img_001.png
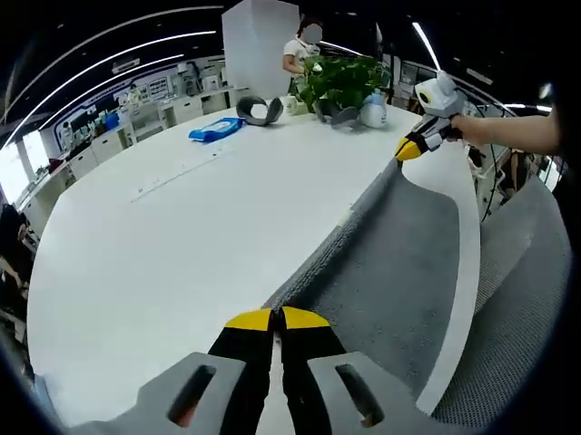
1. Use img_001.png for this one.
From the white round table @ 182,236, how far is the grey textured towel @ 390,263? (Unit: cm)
27.7
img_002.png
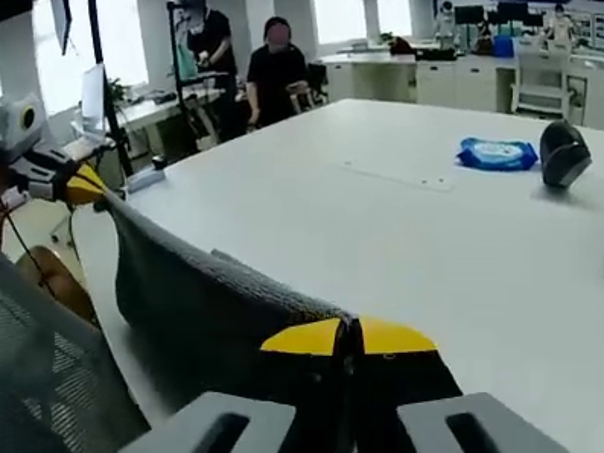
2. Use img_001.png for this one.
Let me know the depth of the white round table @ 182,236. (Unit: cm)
24.5
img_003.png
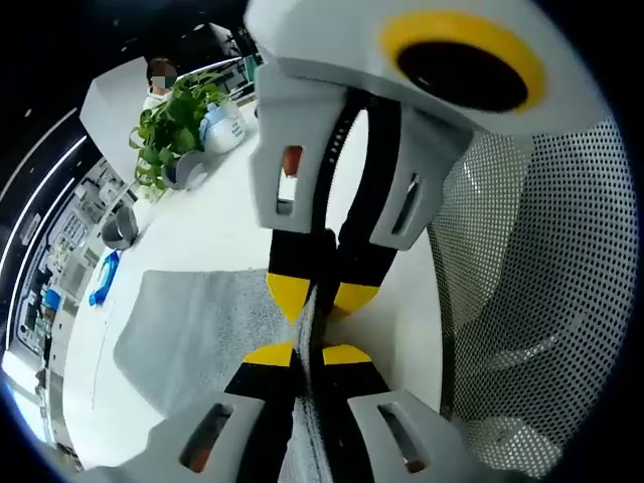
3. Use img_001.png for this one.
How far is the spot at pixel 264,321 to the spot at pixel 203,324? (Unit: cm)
11.3
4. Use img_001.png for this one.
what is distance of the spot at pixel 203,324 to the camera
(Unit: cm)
15.8
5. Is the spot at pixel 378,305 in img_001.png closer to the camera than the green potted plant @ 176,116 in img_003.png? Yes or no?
Yes
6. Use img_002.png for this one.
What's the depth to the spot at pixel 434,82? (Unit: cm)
252.8
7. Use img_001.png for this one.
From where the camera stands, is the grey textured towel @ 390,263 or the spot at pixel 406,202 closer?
grey textured towel @ 390,263
